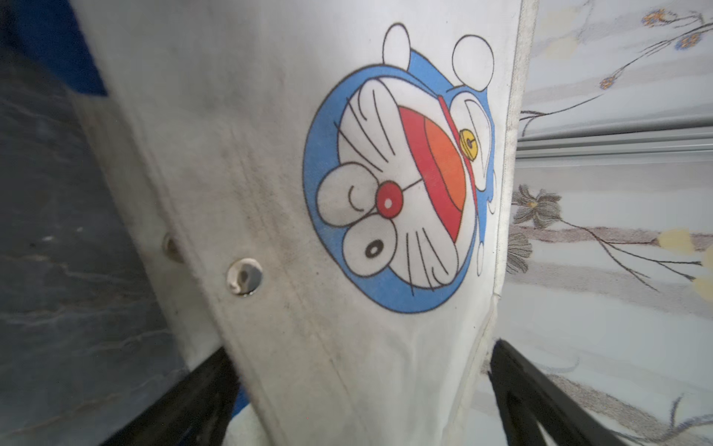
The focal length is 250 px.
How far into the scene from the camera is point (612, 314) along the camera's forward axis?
0.41m

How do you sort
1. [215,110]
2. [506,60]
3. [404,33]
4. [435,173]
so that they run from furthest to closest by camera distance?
[506,60] → [435,173] → [404,33] → [215,110]

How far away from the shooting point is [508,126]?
0.701 ft

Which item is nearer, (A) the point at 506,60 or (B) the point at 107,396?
(B) the point at 107,396

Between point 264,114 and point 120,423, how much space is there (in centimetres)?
11.3

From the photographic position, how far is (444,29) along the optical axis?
141mm

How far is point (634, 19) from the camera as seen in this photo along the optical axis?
0.942 ft

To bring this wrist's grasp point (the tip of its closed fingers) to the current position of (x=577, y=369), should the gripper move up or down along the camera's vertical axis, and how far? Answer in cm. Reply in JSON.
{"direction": "down", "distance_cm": 18.4}

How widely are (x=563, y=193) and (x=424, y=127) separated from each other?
0.51 meters

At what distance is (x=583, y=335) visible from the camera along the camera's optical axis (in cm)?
42.1

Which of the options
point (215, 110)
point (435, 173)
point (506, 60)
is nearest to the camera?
point (215, 110)

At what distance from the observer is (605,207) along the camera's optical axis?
451 mm

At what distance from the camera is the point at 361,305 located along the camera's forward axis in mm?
106

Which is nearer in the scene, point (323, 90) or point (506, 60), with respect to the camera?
point (323, 90)

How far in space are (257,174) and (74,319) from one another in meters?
0.07

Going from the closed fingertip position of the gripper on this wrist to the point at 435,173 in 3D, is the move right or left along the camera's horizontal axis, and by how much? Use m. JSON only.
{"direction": "right", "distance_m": 0.041}

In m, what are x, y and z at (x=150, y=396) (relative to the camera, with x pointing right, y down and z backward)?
(-0.081, 0.064, -0.096)

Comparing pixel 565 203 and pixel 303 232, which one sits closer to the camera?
pixel 303 232

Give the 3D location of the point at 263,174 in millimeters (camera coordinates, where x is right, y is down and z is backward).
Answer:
(-30, -12, -78)

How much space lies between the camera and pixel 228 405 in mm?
90

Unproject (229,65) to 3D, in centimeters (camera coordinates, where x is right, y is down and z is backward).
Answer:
(-3.7, -4.0, -7.1)

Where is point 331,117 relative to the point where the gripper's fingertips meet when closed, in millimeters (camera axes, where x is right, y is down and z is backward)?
(-12, -86, -1)

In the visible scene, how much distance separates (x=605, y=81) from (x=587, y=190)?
0.18 m

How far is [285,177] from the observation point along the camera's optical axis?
8.4cm

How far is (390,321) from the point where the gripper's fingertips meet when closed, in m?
0.03

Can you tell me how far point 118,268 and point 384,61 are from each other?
0.418ft

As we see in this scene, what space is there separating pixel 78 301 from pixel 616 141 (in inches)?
26.62
